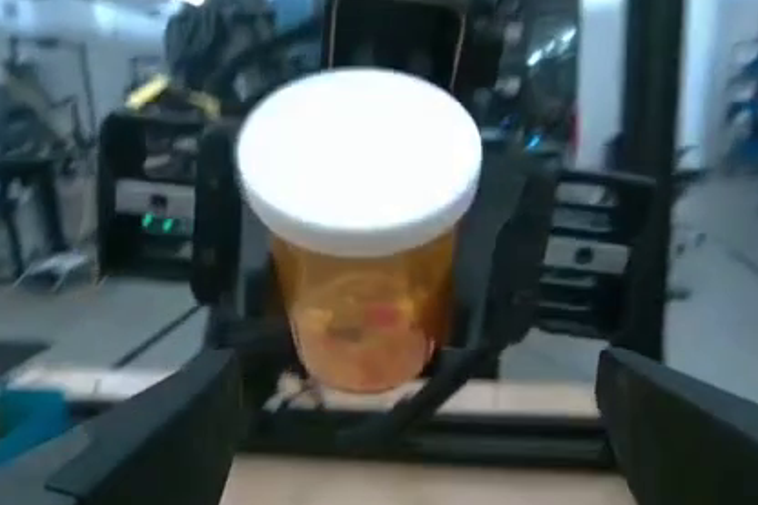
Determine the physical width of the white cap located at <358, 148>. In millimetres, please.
Approx. 45 millimetres.
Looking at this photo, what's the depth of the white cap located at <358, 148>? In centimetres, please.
Approx. 11.2 centimetres.
